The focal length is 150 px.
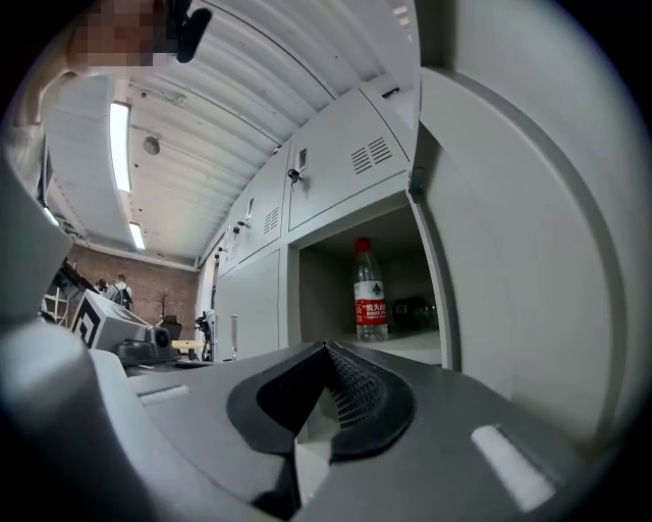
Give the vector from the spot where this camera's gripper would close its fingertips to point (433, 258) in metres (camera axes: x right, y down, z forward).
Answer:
(0.118, -0.057, 0.035)

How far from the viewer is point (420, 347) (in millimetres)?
192

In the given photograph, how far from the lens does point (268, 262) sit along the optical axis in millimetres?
358

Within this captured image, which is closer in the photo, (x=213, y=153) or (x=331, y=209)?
(x=331, y=209)

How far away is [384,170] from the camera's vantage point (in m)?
0.21

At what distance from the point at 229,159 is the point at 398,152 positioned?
2053mm

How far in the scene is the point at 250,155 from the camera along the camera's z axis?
1.46 metres

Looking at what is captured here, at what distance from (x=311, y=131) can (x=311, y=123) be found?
5.4cm

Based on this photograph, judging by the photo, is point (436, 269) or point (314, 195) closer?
point (436, 269)

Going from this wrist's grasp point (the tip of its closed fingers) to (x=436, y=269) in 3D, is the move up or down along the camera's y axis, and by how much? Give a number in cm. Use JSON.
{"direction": "up", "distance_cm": 4.6}

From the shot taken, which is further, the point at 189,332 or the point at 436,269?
the point at 189,332

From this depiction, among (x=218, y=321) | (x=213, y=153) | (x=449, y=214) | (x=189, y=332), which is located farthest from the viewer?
(x=189, y=332)

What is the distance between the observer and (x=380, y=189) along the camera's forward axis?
205mm

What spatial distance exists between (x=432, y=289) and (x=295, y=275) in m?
0.43

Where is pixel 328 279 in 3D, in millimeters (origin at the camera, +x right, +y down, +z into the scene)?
(4, 47, 416)

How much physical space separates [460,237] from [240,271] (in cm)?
53.6

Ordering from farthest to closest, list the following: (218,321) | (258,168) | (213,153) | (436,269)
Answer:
(258,168), (213,153), (218,321), (436,269)

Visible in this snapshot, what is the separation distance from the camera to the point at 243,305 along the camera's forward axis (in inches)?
15.84

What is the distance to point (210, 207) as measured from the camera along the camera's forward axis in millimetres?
2069

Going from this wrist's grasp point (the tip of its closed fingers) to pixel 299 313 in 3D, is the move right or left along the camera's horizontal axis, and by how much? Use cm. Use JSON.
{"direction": "left", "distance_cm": 4.7}

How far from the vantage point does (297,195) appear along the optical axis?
341 millimetres

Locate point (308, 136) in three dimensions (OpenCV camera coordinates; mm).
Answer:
(-58, -394, 398)

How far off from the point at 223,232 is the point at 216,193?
2.688 ft

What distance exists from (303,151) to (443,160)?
412 millimetres

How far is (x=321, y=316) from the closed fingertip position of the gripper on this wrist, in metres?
0.26

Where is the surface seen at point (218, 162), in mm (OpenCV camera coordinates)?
(-1294, -1197, 1425)

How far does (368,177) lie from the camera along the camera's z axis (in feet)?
0.73
